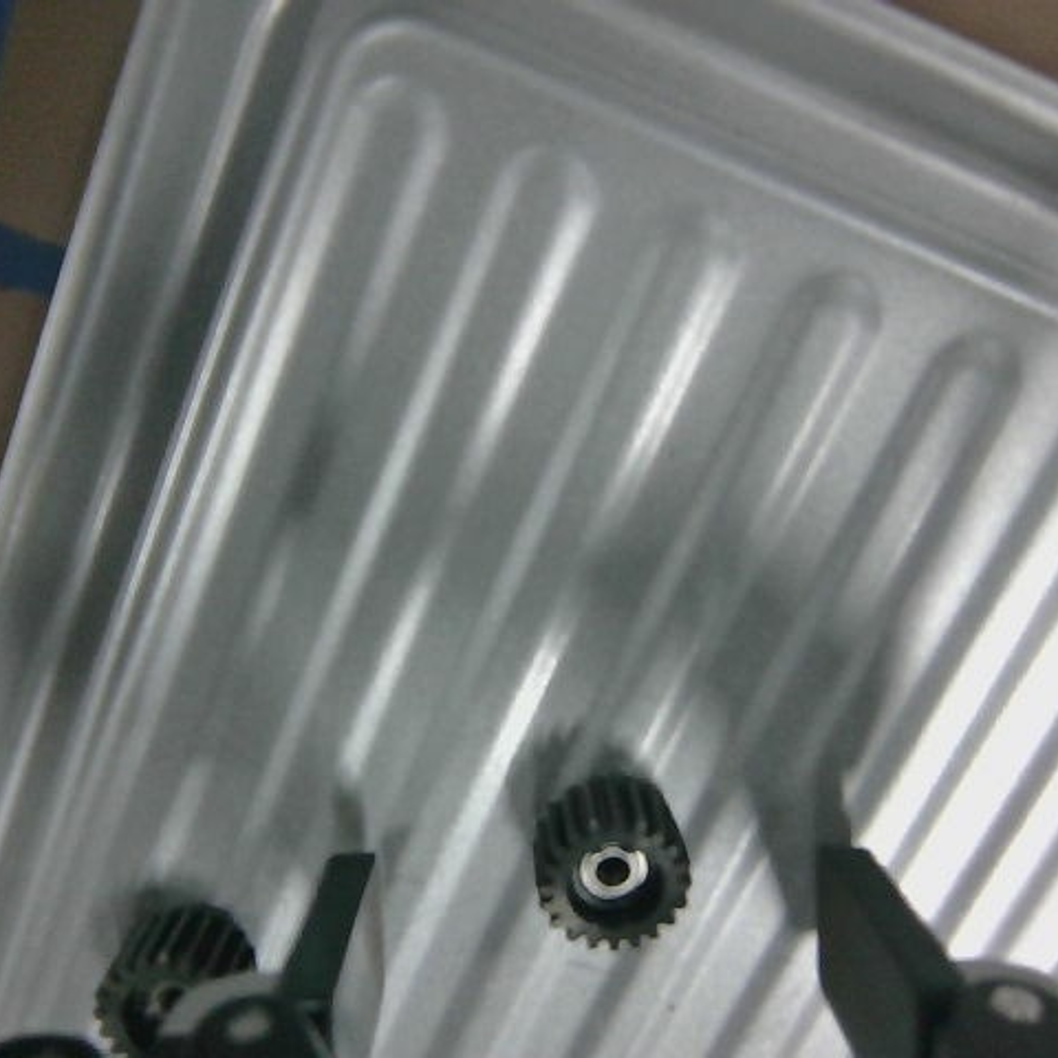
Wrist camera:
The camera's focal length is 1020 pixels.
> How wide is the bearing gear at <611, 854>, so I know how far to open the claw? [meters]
Around 0.021 metres
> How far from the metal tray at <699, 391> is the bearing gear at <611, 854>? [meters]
Around 0.066 metres
